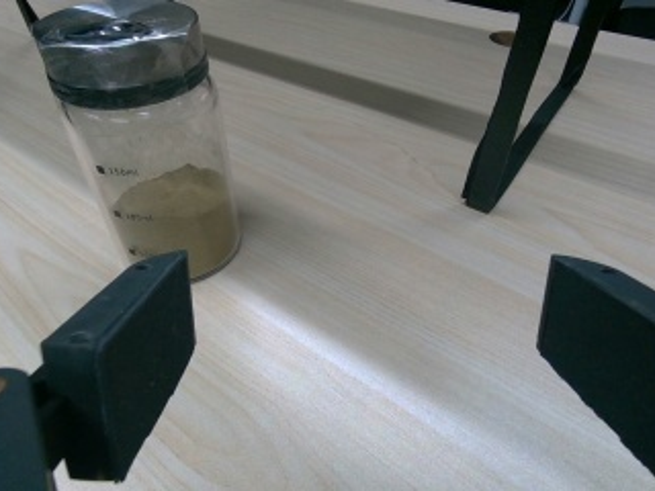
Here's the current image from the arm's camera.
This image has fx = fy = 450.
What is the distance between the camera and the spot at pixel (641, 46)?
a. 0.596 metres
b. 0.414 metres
b. 0.414 metres
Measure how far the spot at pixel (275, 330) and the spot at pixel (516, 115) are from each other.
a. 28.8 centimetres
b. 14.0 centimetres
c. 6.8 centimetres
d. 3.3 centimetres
b. 14.0 centimetres
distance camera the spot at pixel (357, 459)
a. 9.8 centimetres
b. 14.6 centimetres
b. 14.6 centimetres
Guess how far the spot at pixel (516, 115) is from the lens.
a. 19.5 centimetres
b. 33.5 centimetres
a. 19.5 centimetres
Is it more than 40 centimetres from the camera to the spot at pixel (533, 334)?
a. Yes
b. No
b. No
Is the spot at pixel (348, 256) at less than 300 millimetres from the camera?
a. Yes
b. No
a. Yes
